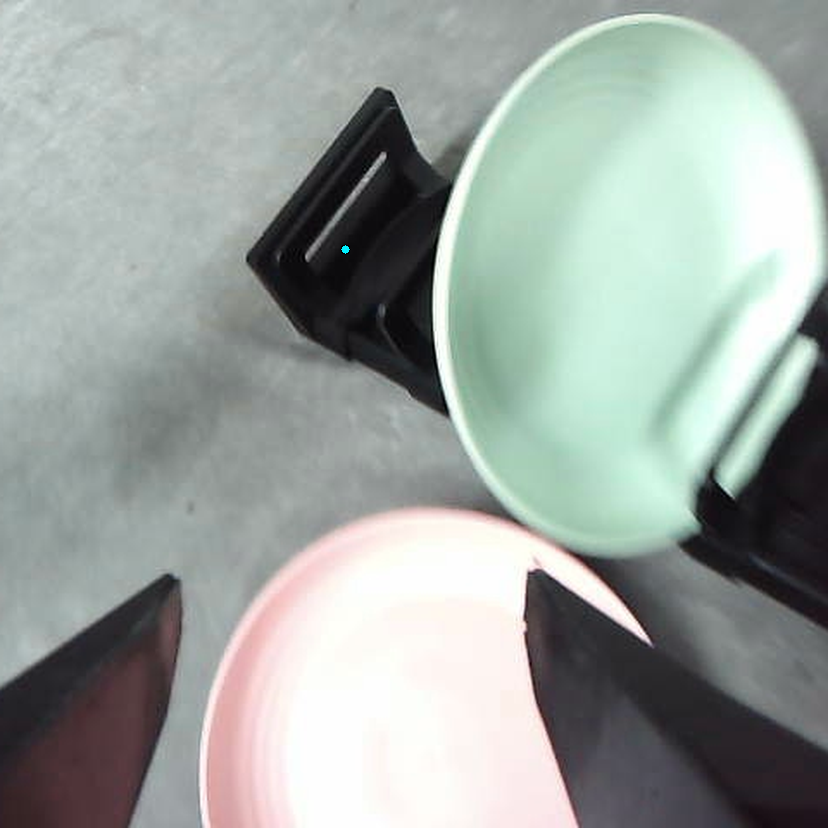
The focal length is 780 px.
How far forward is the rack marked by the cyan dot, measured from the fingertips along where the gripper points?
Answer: ~32.2cm
